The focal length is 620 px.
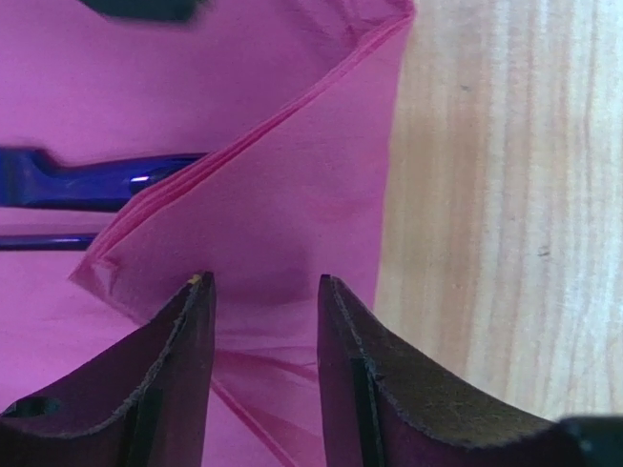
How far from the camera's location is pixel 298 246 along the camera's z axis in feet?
0.56

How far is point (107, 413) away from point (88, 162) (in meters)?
0.13

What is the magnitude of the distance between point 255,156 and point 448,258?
0.191 feet

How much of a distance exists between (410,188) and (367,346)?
0.240 ft

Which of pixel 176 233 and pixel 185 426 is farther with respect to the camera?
pixel 176 233

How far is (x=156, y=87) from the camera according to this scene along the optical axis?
172mm

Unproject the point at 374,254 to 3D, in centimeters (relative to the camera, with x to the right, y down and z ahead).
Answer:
(1.7, 0.6, 17.1)

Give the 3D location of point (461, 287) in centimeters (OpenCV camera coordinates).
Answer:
(4.0, 1.4, 16.9)

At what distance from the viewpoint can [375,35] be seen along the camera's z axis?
0.15 meters

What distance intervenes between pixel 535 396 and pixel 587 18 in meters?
0.10

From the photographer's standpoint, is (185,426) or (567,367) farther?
(567,367)

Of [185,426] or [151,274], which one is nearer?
[185,426]

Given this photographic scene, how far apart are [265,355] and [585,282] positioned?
88 millimetres

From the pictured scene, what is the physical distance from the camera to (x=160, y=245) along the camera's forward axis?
0.17m

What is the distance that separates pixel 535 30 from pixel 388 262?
69 millimetres

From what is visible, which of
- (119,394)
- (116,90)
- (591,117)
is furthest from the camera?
(116,90)

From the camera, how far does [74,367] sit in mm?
199

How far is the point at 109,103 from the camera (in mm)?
176

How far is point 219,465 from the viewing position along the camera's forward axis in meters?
0.19

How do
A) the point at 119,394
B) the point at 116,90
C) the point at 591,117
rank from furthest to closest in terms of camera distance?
the point at 116,90 > the point at 591,117 > the point at 119,394

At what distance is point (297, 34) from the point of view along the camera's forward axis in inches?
6.35

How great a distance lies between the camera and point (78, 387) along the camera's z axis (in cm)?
8.1

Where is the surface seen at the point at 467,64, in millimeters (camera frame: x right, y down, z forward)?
(39, -42, 156)
